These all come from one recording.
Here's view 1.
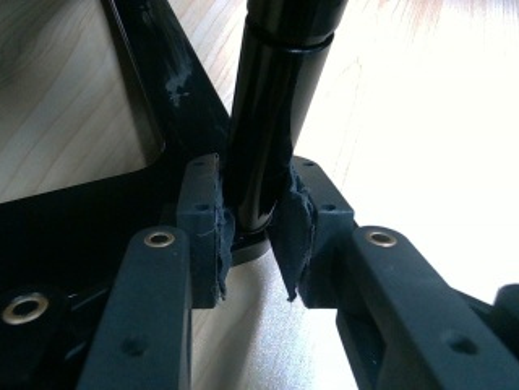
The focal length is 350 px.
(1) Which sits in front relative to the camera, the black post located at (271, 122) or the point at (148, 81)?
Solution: black post located at (271, 122)
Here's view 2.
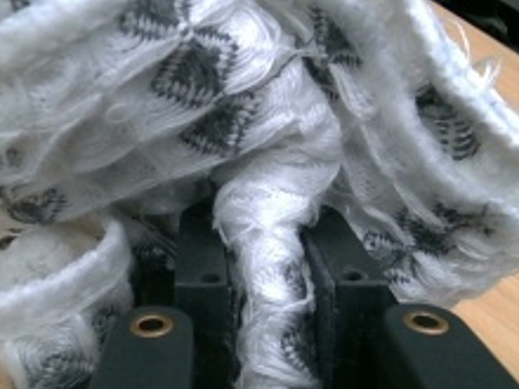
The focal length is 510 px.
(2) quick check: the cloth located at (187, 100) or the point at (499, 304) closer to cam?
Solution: cloth located at (187, 100)
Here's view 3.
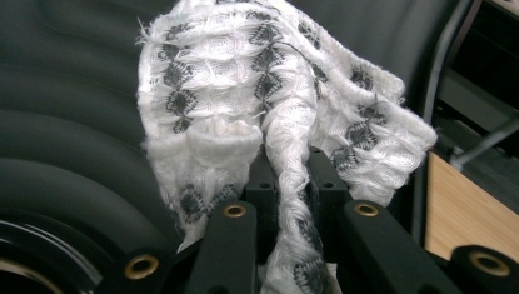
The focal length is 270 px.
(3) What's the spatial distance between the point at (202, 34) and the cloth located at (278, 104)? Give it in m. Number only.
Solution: 0.043
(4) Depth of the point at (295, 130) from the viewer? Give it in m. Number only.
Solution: 0.098
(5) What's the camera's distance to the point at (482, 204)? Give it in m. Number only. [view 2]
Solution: 0.091
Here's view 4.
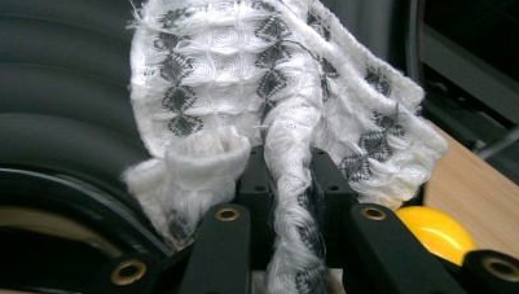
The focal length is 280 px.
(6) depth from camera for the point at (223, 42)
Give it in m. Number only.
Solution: 0.127
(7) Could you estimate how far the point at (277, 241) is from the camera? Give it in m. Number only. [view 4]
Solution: 0.077
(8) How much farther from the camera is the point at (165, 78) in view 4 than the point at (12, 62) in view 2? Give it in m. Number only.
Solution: 0.054
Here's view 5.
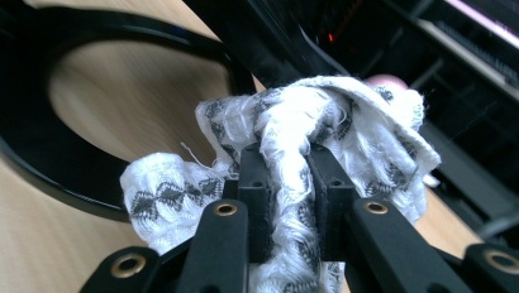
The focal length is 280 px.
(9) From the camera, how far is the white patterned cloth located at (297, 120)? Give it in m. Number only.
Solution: 0.095
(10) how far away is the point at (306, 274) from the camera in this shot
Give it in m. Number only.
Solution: 0.072
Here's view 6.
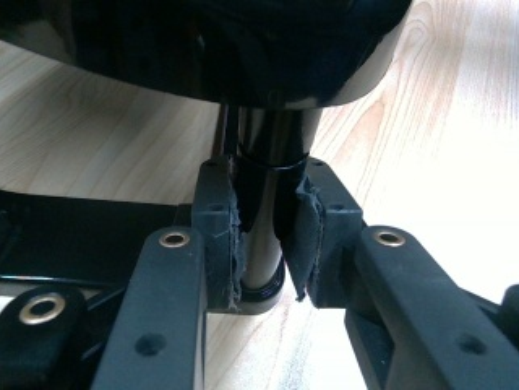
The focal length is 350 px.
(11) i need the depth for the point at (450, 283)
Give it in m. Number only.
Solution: 0.064
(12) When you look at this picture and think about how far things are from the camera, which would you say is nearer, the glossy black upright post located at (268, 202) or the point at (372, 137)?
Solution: glossy black upright post located at (268, 202)
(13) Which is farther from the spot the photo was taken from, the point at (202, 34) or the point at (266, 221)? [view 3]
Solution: point at (202, 34)
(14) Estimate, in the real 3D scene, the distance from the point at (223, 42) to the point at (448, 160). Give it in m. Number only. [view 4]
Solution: 0.340
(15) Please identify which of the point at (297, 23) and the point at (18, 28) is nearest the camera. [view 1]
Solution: point at (297, 23)
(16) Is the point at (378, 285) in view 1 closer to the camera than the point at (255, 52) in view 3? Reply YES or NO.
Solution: YES
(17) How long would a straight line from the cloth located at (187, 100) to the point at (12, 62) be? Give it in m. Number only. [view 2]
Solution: 0.025
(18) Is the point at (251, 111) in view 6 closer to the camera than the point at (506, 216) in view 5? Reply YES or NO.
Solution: YES
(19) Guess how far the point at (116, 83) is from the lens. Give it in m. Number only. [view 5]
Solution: 0.254
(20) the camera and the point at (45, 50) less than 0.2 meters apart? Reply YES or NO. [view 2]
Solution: YES
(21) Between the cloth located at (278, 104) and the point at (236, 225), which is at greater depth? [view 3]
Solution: cloth located at (278, 104)
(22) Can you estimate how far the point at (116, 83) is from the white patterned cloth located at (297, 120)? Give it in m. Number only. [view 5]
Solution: 0.222
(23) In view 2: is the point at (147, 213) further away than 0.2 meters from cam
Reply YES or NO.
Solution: NO
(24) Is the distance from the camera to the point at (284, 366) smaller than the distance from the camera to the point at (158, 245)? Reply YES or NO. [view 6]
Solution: NO
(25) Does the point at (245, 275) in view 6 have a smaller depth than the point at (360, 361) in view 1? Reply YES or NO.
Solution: NO
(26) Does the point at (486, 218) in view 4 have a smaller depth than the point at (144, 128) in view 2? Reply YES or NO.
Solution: NO
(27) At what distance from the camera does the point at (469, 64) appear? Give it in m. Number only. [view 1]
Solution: 0.210
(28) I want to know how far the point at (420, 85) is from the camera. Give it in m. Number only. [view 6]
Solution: 0.233
